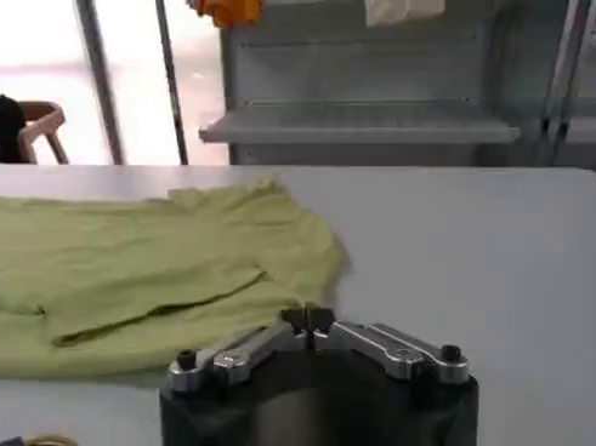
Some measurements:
Q: Let me know the depth of the point at (185, 270). Report lengths in m. Digits only.
A: 0.352
Q: Of the two, the point at (231, 281) and the point at (98, 227), which is closest to the camera?
A: point at (231, 281)
Q: Estimate the distance that separates the point at (185, 270) and the point at (294, 95). Report lengths in m. Digits only.
A: 1.251
Q: Say whether the point at (540, 173) is located less than 0.3m from the camera that shot this. (Y/N)
A: N
Q: Could you figure out which of the point at (294, 95) and the point at (172, 296) is farther away?
A: point at (294, 95)
Q: From the camera, how far is the point at (317, 211) (m)? Digits only.
A: 0.481
Q: Not the pixel distance, the real one: how far is the point at (540, 173) from the point at (98, 227) (m)? Digits only.
A: 0.592
